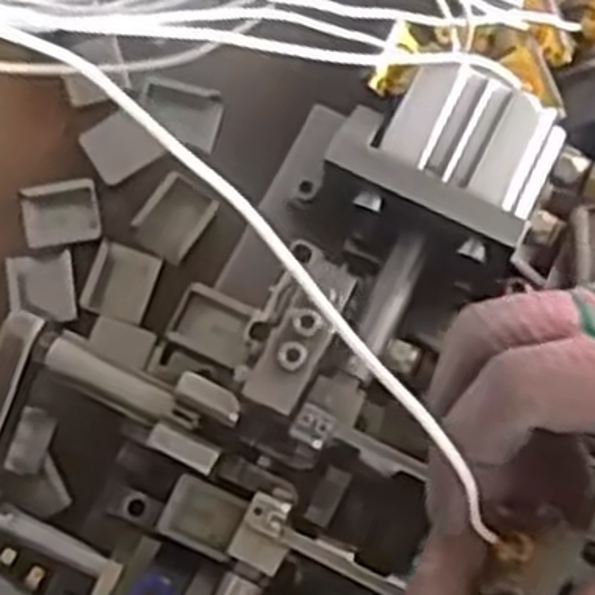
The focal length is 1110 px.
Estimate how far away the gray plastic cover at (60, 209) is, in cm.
46.6
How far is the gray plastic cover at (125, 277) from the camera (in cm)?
46.7
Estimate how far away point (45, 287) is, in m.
0.457
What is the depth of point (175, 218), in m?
0.461
